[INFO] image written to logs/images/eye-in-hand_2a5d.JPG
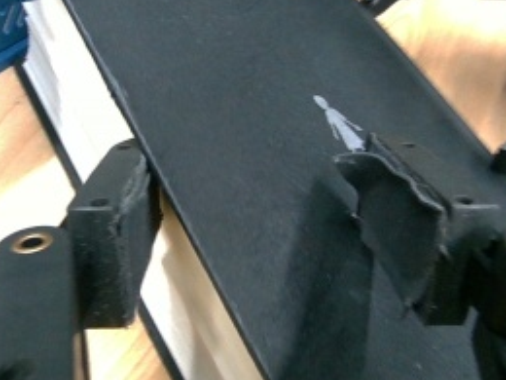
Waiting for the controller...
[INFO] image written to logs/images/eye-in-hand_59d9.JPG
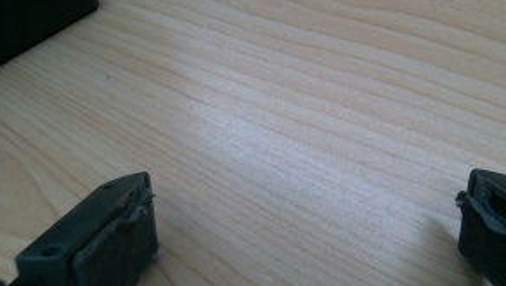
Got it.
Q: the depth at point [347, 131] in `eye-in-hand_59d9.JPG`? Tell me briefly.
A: Approximately 118 mm.
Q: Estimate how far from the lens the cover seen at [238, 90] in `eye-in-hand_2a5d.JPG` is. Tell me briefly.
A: 132 mm, roughly.
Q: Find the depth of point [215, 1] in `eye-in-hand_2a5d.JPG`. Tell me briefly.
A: Somewhere near 158 mm.
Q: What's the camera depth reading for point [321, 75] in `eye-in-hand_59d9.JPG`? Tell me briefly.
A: It's about 130 mm away.
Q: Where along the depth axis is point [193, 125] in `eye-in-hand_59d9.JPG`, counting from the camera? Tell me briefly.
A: I'd say 121 mm.
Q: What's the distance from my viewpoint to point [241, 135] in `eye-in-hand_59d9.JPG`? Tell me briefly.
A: 119 mm from the camera.
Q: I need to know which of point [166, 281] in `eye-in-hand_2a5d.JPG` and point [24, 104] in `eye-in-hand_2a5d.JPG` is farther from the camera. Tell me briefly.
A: point [24, 104] in `eye-in-hand_2a5d.JPG`
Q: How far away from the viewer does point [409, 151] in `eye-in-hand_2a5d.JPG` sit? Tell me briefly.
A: It's 98 mm away.
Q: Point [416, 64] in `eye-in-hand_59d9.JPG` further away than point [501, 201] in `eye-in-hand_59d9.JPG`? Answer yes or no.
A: yes
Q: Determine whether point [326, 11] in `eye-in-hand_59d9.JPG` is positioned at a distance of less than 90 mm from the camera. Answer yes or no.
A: no
